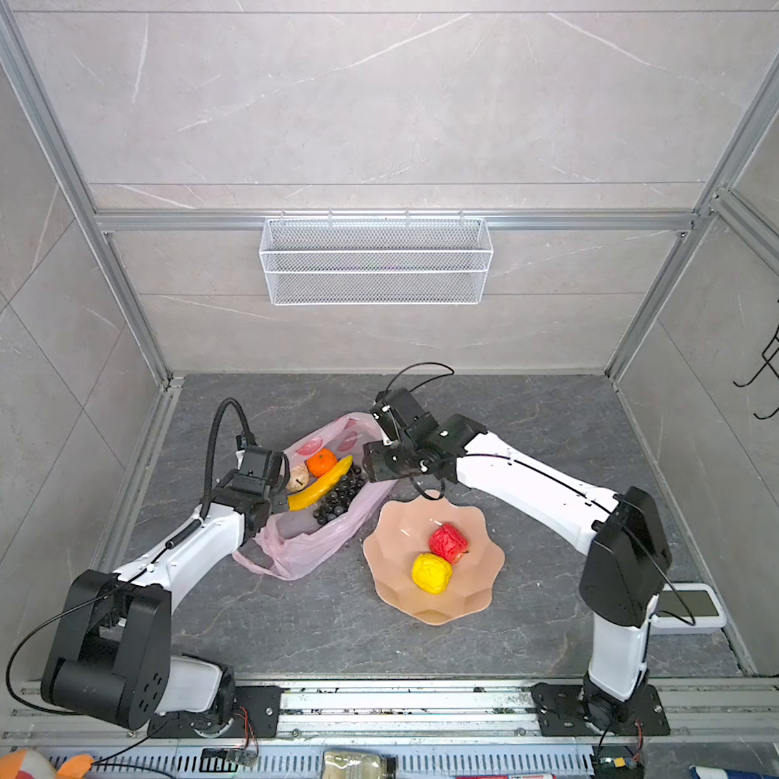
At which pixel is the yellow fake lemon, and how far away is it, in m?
(429, 570), 0.838 m
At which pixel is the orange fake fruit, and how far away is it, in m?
(321, 461), 1.001 m
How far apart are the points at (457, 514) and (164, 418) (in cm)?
74.7
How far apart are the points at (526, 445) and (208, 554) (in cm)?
77.6
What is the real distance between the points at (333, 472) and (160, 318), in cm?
57.4
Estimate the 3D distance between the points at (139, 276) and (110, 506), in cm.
51.4
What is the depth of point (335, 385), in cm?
121.4
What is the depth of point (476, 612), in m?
0.788
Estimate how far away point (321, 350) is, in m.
1.215
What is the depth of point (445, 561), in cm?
85.4
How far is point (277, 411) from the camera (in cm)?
115.7
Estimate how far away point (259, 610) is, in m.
0.856
